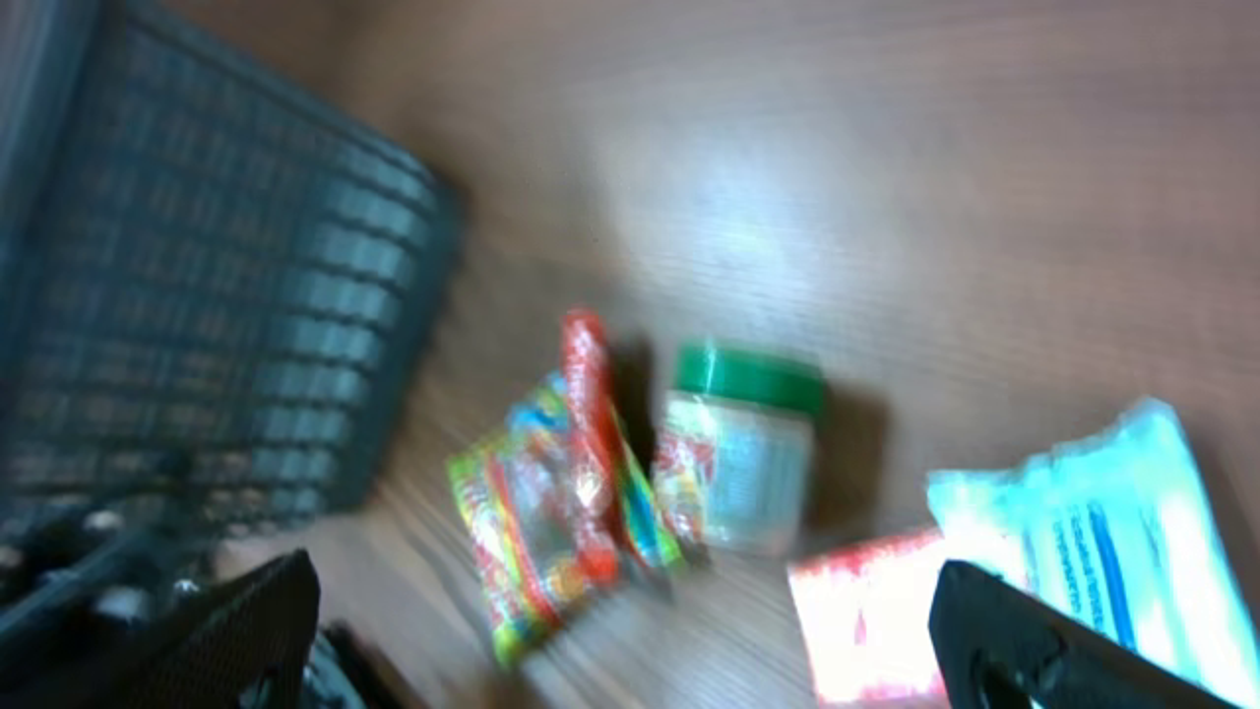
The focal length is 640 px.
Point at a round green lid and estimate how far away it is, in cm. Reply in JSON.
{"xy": [729, 373], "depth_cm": 27.1}
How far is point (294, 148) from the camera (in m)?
0.428
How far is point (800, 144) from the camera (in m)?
0.341
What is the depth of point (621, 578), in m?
0.352
